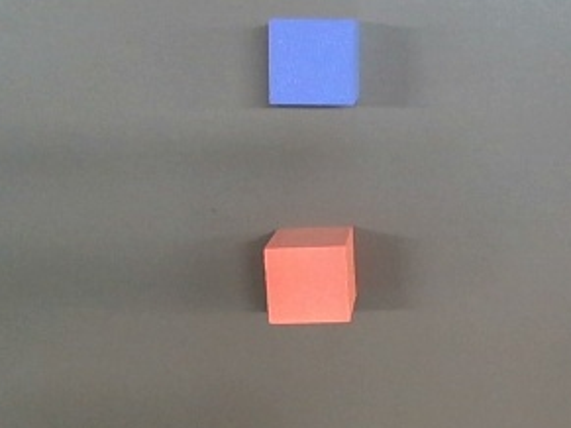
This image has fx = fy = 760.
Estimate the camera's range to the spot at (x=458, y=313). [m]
0.624 m
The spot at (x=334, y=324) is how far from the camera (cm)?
64.5 cm
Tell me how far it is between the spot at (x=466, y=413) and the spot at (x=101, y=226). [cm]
34.5 cm
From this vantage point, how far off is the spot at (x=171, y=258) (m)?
0.654 m
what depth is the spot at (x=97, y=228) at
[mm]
658 mm
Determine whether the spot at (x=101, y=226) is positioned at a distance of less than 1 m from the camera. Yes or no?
Yes
